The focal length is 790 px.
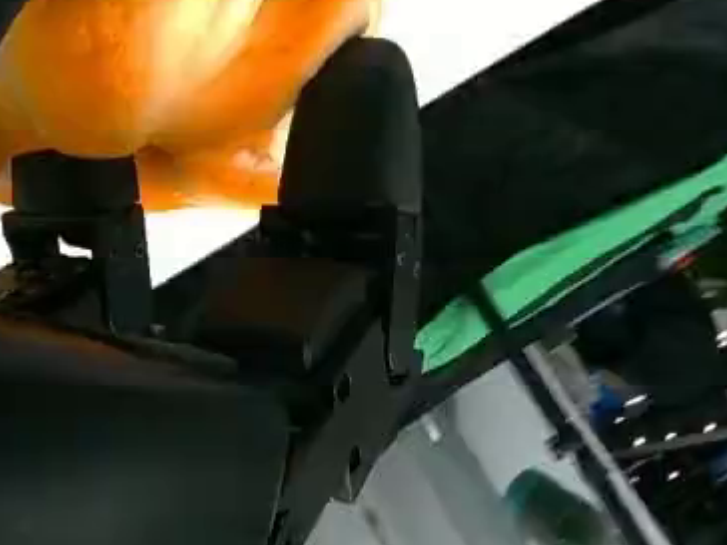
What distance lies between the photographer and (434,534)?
5.960ft

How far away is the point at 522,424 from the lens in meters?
1.72

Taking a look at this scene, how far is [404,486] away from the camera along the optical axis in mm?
1849

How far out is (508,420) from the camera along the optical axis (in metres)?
1.73

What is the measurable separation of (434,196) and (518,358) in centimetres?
19.7

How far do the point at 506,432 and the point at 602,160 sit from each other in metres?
0.95

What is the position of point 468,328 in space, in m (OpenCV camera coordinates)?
(0.122, 0.064, 0.945)

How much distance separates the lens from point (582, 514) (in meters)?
1.40

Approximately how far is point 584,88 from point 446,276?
0.29 m

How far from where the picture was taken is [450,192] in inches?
34.96

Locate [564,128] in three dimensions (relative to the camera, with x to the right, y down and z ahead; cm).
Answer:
(23.1, -16.8, 91.5)

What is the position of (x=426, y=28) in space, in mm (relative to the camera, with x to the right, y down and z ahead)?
(35, -136, 430)

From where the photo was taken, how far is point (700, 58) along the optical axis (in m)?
0.94

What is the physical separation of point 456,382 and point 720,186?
0.50 m

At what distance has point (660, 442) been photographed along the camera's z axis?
5.92m

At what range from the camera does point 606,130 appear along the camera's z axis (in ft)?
3.01
